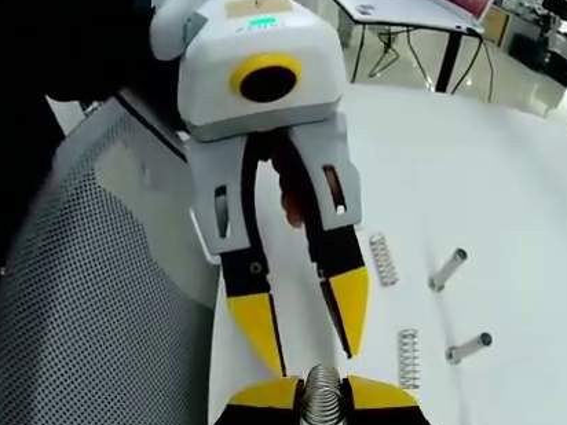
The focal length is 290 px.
If I'm looking through this camera, how far away is the surface at (319, 231)?
Somewhere near 0.143 m.

If I'm looking through this camera, how far away is the surface at (366, 139)?
Somewhere near 0.388 m.

If I'm looking through this camera, how far away is the pins at (468, 345)?
Somewhere near 0.169 m.

If I'm looking through this camera, how far away is the spring at (325, 399)?
Somewhere near 0.095 m.

If I'm looking through this camera, how far away is the surface at (142, 138)?
Somewhere near 0.242 m.

If I'm looking through this camera, how far away is the surface at (227, 292)?
Somewhere near 0.136 m.

